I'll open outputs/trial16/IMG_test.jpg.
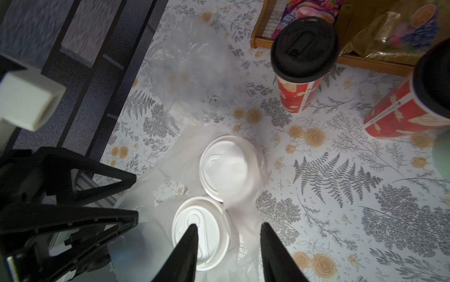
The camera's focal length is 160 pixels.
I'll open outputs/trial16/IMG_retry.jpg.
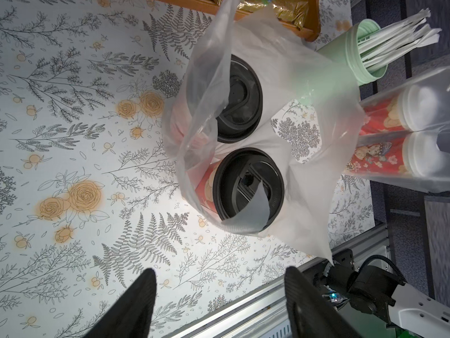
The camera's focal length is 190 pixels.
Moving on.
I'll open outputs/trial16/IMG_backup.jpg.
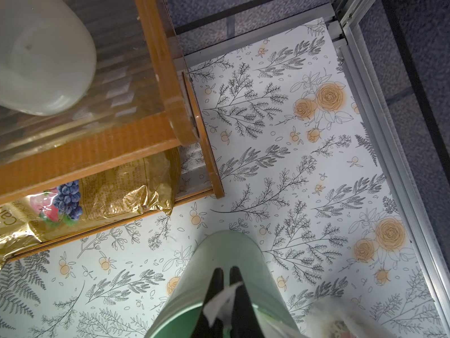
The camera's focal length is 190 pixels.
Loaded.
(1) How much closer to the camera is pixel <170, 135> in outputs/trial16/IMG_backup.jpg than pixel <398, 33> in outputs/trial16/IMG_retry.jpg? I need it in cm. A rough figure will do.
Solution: 25 centimetres
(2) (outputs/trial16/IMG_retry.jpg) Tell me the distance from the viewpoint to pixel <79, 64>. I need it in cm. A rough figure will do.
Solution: 28 centimetres
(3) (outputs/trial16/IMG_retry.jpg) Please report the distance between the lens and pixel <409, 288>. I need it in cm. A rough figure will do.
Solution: 38 centimetres
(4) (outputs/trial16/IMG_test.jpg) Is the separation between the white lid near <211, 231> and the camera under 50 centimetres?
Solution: yes
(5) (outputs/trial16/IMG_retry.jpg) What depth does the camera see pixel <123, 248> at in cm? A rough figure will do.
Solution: 30 centimetres
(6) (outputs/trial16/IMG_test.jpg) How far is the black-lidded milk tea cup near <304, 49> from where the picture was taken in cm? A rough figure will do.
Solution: 21 centimetres
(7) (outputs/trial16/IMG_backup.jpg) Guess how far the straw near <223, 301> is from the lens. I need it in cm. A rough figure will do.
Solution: 7 centimetres
